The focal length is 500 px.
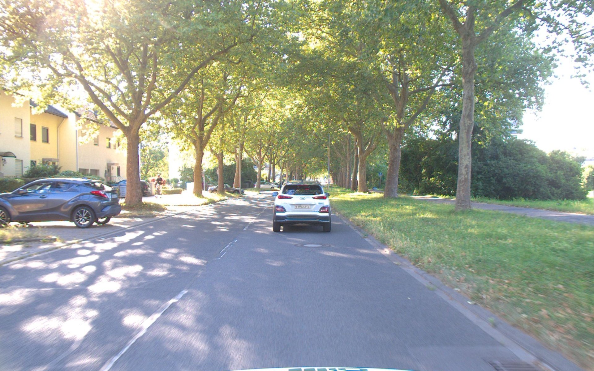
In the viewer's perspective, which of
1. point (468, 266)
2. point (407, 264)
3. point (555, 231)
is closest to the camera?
point (468, 266)

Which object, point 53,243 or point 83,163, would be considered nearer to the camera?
point 53,243

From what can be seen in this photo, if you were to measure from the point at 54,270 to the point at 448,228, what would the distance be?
30.9 ft

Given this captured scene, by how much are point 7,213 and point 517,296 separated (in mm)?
15347

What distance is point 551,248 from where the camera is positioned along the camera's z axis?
30.0 feet

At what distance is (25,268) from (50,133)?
3726cm

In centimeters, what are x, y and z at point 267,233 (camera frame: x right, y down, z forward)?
(-102, 146, 1490)

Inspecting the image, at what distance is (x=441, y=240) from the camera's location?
36.5 ft

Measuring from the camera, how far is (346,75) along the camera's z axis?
1178 inches

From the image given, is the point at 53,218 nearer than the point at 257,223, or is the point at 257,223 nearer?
the point at 53,218

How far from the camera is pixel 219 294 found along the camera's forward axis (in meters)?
6.89

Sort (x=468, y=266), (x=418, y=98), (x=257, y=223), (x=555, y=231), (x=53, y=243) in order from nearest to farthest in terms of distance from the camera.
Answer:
(x=468, y=266)
(x=555, y=231)
(x=53, y=243)
(x=257, y=223)
(x=418, y=98)

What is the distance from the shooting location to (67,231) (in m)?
15.1

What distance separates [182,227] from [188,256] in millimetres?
6764

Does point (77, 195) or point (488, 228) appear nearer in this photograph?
point (488, 228)

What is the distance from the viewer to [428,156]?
1914 inches

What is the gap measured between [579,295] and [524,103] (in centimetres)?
2586

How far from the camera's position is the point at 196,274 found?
831cm

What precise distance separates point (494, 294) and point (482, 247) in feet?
11.3

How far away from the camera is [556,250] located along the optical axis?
355 inches

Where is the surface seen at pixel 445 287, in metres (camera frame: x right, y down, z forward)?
(2.12, 1.48, 7.40)

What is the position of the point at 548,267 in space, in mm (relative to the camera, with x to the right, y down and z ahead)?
(3729, 1218, 7538)

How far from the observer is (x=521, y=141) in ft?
144
